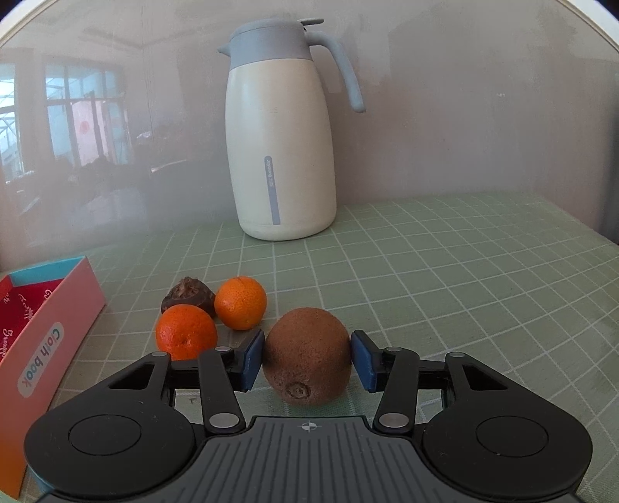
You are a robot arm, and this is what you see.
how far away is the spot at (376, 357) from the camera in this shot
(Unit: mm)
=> That's 104 mm.
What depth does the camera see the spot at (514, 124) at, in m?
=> 0.401 m.
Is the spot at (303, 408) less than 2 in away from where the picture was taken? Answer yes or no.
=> no
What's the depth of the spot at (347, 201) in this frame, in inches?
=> Depth: 17.5 in.
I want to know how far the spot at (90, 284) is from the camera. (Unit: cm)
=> Somewhere near 22.4 cm.
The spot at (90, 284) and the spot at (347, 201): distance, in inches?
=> Straight line: 14.6 in.
